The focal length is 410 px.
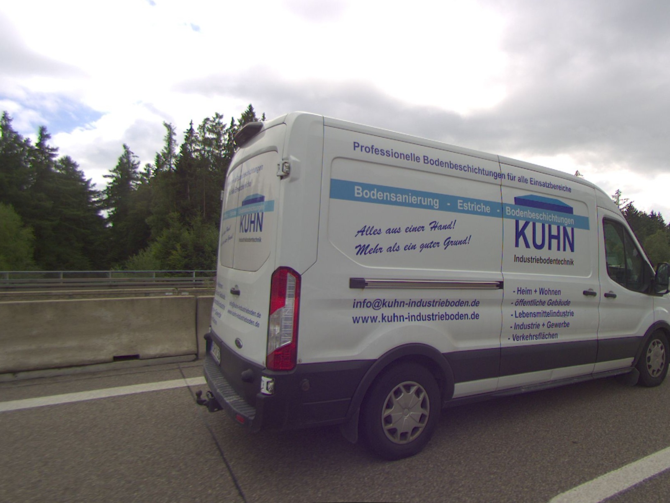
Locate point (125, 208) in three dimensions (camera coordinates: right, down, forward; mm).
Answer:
(-1082, -216, 2221)

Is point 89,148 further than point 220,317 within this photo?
No

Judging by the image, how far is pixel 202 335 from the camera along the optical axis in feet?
7.83

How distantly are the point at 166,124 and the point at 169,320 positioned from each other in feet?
3.39

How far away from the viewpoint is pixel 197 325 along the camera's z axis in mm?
2377

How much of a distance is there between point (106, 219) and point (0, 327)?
0.64m

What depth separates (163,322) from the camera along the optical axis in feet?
7.52

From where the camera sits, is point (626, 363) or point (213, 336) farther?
point (626, 363)

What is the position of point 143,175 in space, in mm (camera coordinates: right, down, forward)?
(-1003, -386, 2243)

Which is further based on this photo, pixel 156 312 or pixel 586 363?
pixel 586 363

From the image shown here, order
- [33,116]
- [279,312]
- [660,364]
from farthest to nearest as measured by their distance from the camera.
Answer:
[660,364] → [279,312] → [33,116]

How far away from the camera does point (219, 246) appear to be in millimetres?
2446

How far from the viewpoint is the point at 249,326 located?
2504 mm

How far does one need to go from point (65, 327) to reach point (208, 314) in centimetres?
66

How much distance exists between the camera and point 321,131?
2.79 m

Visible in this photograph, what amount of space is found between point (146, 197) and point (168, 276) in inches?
16.6

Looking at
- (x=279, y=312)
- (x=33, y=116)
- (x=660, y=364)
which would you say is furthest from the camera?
(x=660, y=364)

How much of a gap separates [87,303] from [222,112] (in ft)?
4.02

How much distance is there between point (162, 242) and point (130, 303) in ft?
1.13

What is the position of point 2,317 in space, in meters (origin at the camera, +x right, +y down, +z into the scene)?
(-1.52, 0.29, 1.99)

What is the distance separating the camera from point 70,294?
83.6 inches

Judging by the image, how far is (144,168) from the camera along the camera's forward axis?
229cm

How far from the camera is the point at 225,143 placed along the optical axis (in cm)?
249
